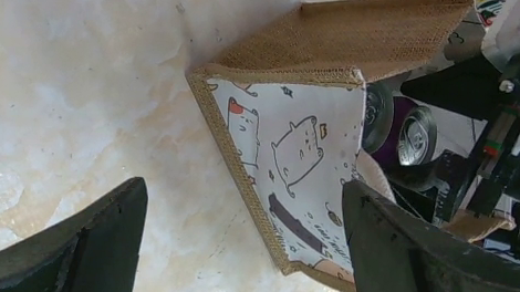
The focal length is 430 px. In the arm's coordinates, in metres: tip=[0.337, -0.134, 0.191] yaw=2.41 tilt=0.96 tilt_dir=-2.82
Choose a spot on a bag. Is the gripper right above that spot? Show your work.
Bag: at (279, 96)
Going straight down, the gripper lands at: (98, 146)
Error right in the image ≈ 0.087 m
Error up in the image ≈ 0.034 m
Image right, in the arm's axes = (cos(yaw), sin(yaw)) = (cos(2.41), sin(2.41)) = (-0.744, 0.668)
Image up, in the arm's axes = (-sin(yaw), cos(yaw)) = (-0.668, -0.744)
Move = error right * image right + error up * image up = 0.087 * (-0.744, 0.668) + 0.034 * (-0.668, -0.744) = (-0.087, 0.033) m
Target = tip + move = (0.337, -0.134) + (-0.087, 0.033) = (0.250, -0.101) m
Length of the move = sqrt((-0.087)^2 + 0.033^2) = 0.093 m
Lined up (within 0.02 m)? 0.093 >= 0.02, so no
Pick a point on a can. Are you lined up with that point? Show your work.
Can: at (417, 134)
Going straight down, the gripper lands at: (98, 146)
Error right in the image ≈ 0.208 m
Error up in the image ≈ 0.005 m
Image right, in the arm's axes = (cos(yaw), sin(yaw)) = (cos(2.41), sin(2.41)) = (-0.744, 0.668)
Image up, in the arm's axes = (-sin(yaw), cos(yaw)) = (-0.668, -0.744)
Move = error right * image right + error up * image up = 0.208 * (-0.744, 0.668) + 0.005 * (-0.668, -0.744) = (-0.158, 0.135) m
Target = tip + move = (0.337, -0.134) + (-0.158, 0.135) = (0.179, 0.001) m
Length of the move = sqrt((-0.158)^2 + 0.135^2) = 0.208 m
Lined up (within 0.02 m)? 0.208 >= 0.02, so no
